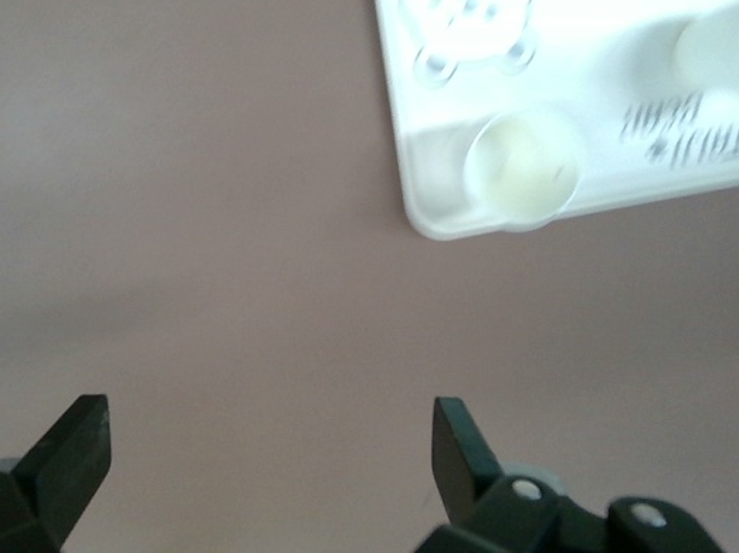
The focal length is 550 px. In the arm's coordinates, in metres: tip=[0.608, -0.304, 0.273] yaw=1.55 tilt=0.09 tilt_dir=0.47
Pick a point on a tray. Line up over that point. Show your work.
Tray: at (599, 2)
Spot straight below the gripper: (276, 238)
Gap right in the picture ≈ 0.248 m
Gap up in the picture ≈ 0.176 m
Picture right, in the arm's axes = (cos(yaw), sin(yaw)) = (cos(1.55), sin(1.55)) = (0.021, 1.000)
Picture up, in the arm's axes = (-sin(yaw), cos(yaw)) = (-1.000, 0.021)
Move = gap right × picture right + gap up × picture up = 0.248 × (0.021, 1.000) + 0.176 × (-1.000, 0.021) = (-0.171, 0.252) m
New position = tip + move = (0.608, -0.304) + (-0.171, 0.252) = (0.437, -0.052) m
Distance to move = √((-0.171)² + 0.252²) = 0.305 m
Lined up already (within 0.02 m)? 0.305 ≥ 0.02, so no
